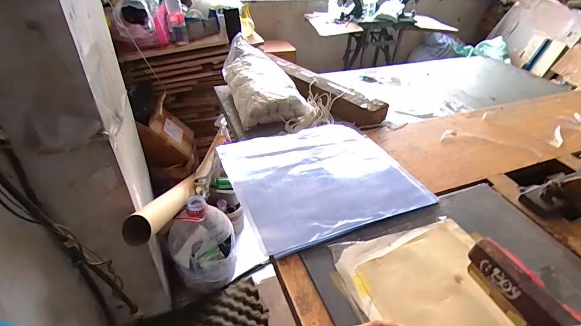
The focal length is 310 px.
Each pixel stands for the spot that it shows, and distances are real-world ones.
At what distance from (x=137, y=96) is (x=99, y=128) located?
675 mm

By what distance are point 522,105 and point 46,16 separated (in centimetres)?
115.7

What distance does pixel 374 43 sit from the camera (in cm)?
265.4

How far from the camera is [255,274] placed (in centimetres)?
137.8

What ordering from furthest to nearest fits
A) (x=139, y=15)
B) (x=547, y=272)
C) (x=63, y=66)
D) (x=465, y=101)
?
(x=139, y=15) > (x=465, y=101) > (x=63, y=66) > (x=547, y=272)

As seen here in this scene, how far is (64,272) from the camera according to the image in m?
0.869

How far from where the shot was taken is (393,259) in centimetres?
44.4

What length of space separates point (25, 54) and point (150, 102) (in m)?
0.747

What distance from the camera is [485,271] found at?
37.9 cm

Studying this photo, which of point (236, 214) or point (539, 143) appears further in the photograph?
point (236, 214)

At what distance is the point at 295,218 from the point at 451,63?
100.9cm

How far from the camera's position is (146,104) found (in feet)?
4.409

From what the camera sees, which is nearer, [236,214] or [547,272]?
[547,272]

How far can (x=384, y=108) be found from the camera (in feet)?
2.391

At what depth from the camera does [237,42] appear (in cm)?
96.1

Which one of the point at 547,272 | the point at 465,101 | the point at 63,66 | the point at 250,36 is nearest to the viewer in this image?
the point at 547,272

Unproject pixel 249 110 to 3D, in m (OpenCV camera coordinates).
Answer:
(-0.095, -0.120, 0.722)

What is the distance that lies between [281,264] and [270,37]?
252.6 centimetres

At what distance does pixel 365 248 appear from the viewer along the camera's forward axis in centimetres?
45.6

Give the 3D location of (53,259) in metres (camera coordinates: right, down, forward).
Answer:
(-0.629, 0.256, 0.830)

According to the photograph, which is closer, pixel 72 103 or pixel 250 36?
pixel 72 103

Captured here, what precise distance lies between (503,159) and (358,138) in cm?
30.9

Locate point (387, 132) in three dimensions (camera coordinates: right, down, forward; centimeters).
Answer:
(22.6, -7.2, 73.1)
